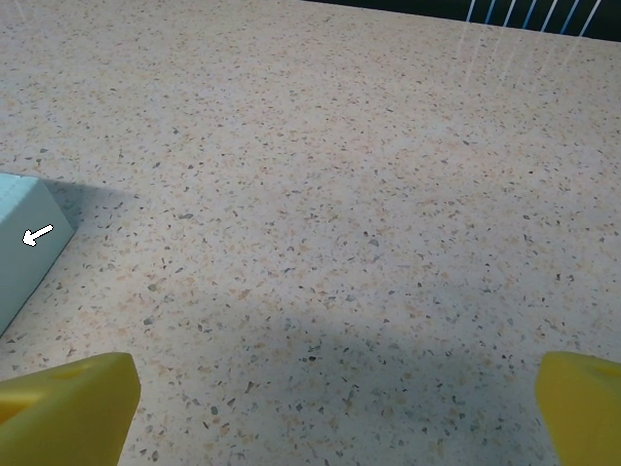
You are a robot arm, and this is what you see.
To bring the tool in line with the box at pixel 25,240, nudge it left.
